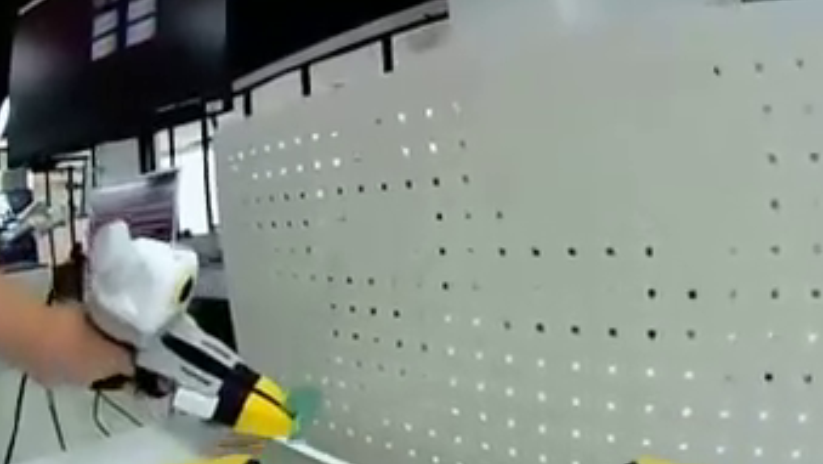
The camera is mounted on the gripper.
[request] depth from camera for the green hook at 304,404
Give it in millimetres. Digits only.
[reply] 361
